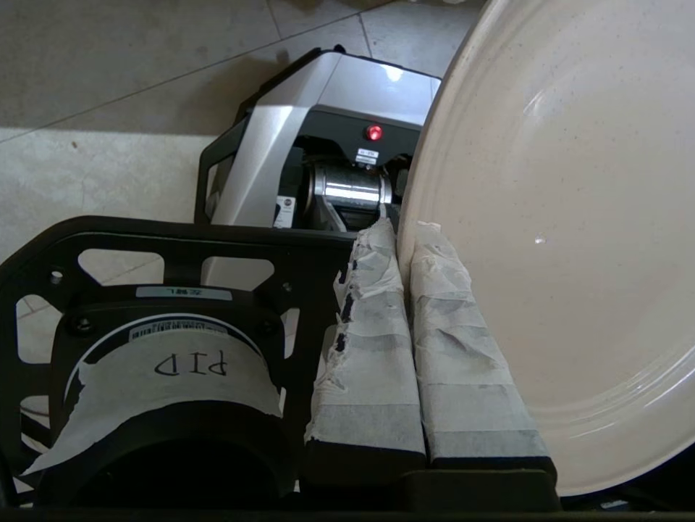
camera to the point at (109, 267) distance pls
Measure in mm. 1059 millimetres
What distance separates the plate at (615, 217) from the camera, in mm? 135 millimetres
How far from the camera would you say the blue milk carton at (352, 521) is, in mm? I don't see the blue milk carton anywhere in the frame.
